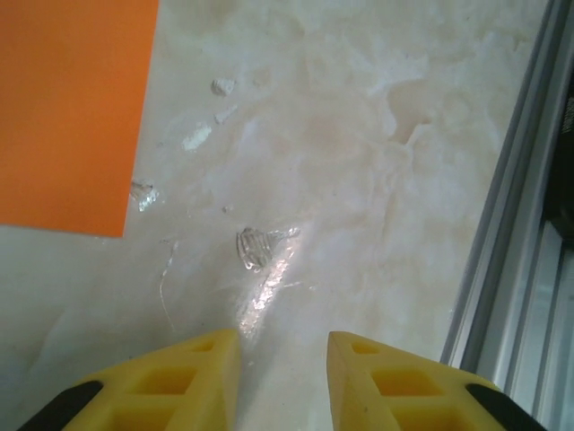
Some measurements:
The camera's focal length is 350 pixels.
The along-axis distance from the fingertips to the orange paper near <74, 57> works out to four centimetres.
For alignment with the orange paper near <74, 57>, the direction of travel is left.
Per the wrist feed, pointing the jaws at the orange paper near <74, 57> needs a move up.
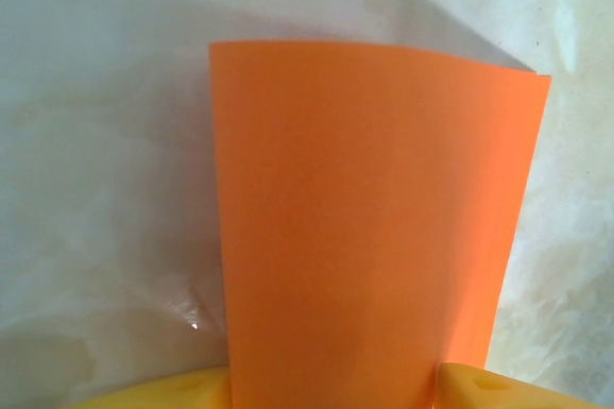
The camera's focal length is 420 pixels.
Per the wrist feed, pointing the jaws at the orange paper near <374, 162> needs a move up.
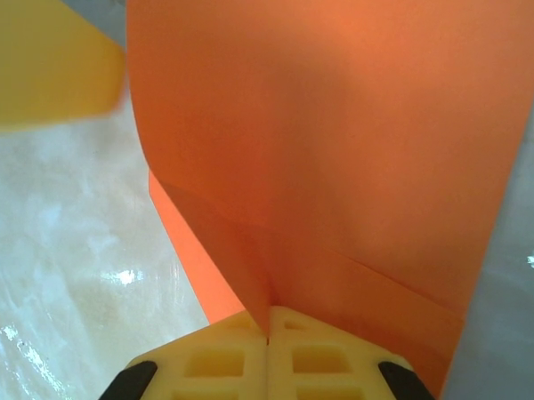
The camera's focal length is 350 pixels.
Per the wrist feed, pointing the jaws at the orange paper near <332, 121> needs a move up.
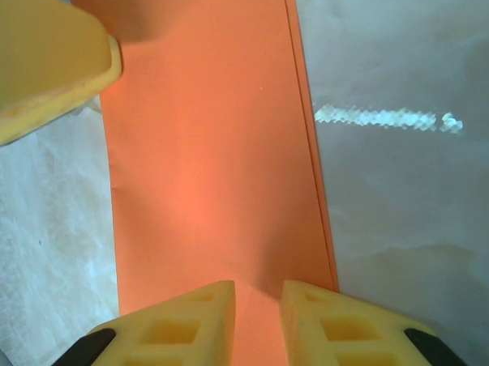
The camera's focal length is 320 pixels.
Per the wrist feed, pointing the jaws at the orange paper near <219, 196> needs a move up.
